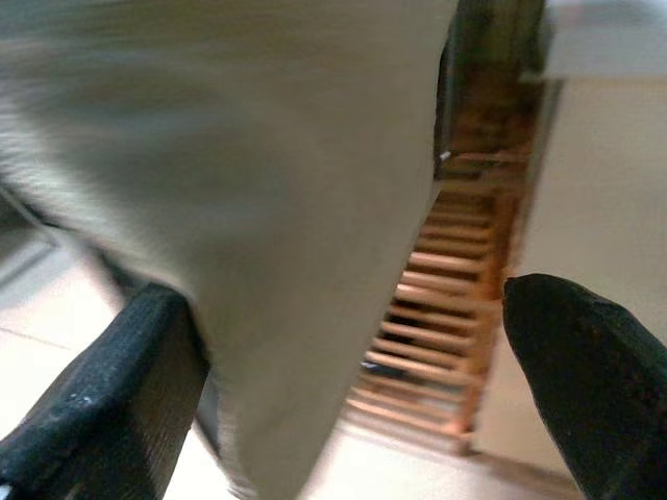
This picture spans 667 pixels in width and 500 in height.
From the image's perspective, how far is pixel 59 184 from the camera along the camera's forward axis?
0.240 feet

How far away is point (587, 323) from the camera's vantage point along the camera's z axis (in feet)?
0.236

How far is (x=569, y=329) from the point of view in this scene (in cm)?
7.6

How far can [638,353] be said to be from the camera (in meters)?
0.064

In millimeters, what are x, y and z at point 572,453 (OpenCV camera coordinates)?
(44, 38, 77)

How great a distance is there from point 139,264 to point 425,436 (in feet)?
3.038

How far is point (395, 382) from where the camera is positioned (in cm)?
88.9

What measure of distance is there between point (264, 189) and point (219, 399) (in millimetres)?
45

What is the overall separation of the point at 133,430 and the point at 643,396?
74mm

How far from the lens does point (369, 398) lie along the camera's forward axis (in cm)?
93.7

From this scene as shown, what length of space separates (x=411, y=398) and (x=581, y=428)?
88.5 centimetres

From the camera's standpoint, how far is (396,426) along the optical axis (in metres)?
0.906

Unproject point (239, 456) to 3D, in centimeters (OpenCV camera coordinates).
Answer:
(-2.2, 4.8, 9.6)

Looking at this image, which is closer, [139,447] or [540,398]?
[139,447]

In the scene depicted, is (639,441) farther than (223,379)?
No

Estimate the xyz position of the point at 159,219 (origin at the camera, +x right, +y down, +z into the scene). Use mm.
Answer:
(-32, -5, 77)

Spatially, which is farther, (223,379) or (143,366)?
(223,379)

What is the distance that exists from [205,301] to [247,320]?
1.2cm

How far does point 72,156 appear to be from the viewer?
73 millimetres

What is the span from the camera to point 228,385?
3.40 inches

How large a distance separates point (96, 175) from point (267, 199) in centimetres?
3.2
